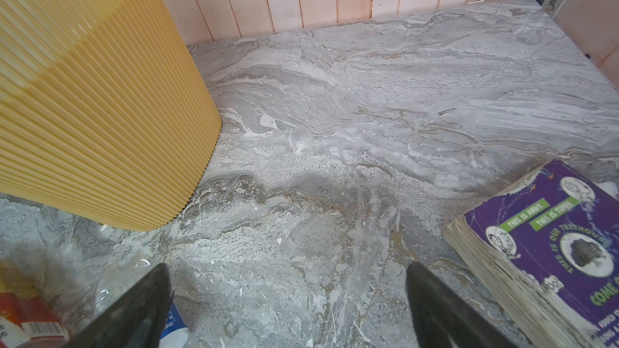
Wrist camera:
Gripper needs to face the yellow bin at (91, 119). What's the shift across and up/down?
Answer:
left 5.8 in; up 0.7 in
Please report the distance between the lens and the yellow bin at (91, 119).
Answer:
7.2 in
